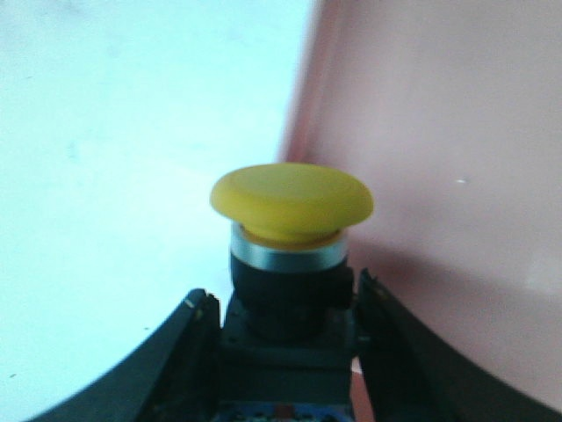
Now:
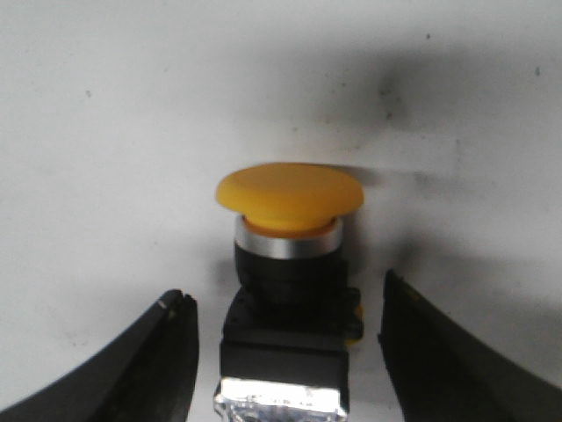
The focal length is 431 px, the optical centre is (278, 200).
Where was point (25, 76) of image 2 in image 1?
out of view
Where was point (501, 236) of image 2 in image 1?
[101, 230]
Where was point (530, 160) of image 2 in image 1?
[116, 202]
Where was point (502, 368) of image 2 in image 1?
on the gripper
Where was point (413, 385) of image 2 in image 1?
on the gripper
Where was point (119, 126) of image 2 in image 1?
out of view
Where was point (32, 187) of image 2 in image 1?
out of view
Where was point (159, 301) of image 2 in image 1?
on the gripper
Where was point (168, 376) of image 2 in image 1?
on the gripper
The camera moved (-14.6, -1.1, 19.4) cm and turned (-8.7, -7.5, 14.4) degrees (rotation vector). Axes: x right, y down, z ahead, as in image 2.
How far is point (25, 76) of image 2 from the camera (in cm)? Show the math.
Same point in image 1: out of view, so can't triangulate
Depth by eye ≈ 13.6 cm
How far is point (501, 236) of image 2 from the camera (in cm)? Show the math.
Same point in image 1: (101, 230)
Lens distortion: small
Corrected for the turn = (101, 230) rotated by (8.7, 7.5, -14.4) degrees = (169, 199)
Disparity in x = 169 - 501 = -332 px
Pixels from centre = 169 - 278 = -109 px
Depth = (focal length · move right - pixels from centre · move ahead) / disparity = (431 · (-14.6) - (-109) · 19.4) / (-332) = (-6292.6 - (-2114.6)) / (-332) = -4178 / (-332) = 12.6 cm
